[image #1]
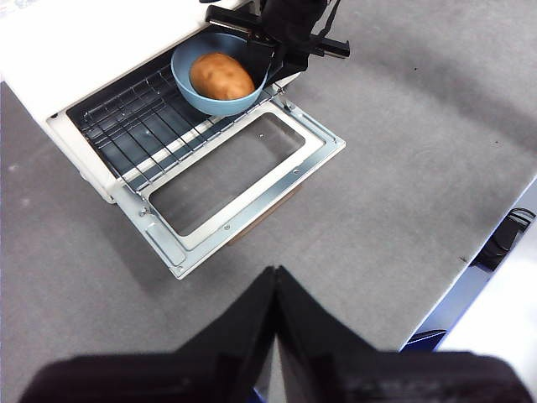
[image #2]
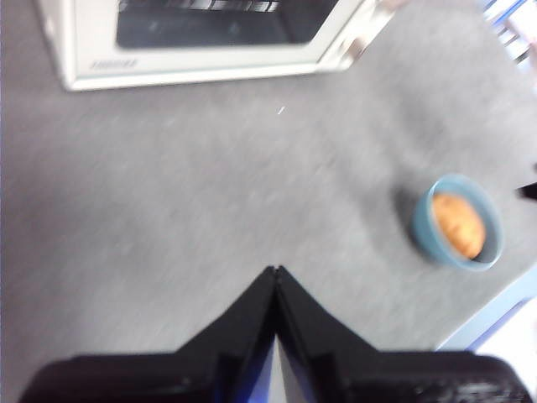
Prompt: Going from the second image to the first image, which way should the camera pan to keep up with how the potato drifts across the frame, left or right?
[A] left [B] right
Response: A

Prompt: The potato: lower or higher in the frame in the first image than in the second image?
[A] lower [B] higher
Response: B

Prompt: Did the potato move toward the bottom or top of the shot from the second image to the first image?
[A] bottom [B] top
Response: B

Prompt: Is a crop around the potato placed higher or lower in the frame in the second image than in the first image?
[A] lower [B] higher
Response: A

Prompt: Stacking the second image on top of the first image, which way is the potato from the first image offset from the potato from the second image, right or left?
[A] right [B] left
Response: B

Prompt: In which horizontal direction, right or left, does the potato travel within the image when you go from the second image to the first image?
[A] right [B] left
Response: B

